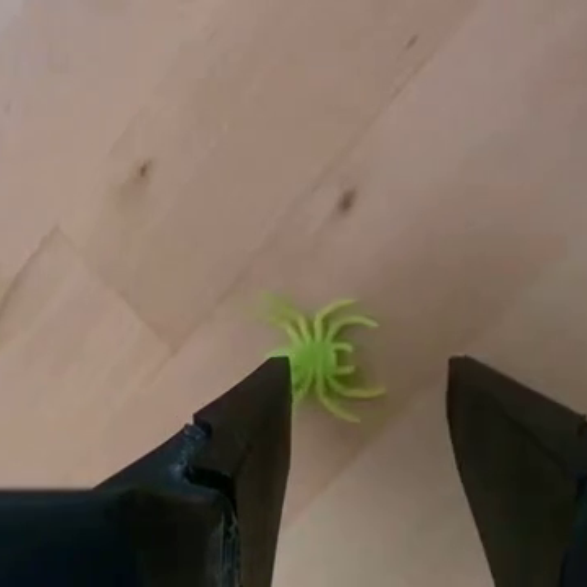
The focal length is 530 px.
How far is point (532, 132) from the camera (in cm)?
10.5
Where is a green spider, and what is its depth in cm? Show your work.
Position in the image: (317, 369)
Edge pixels: (326, 307), (326, 408)
Size in the image = 408 - 307 = 101 px
Physical size ≈ 2.2 cm
Depth = focal length × physical size / size in the image = 530 × 2.2 / 101 = 11.5 cm
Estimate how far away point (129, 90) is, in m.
0.13
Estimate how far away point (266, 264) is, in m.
0.12
